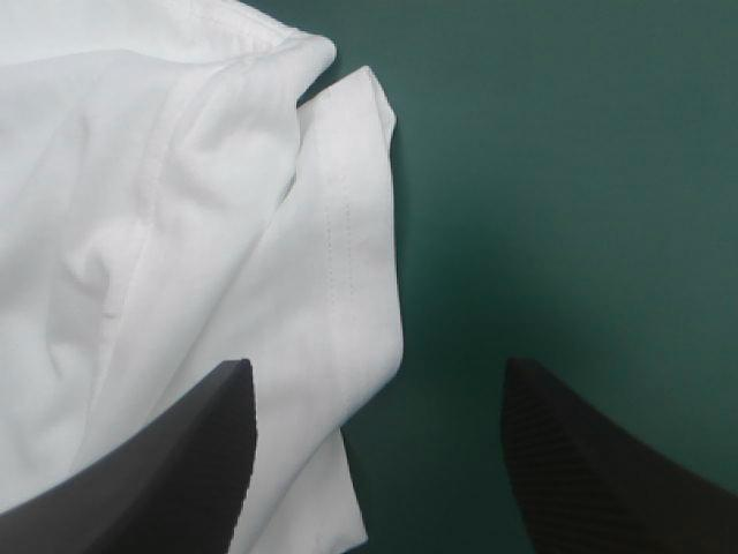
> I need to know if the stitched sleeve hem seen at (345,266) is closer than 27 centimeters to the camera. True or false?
true
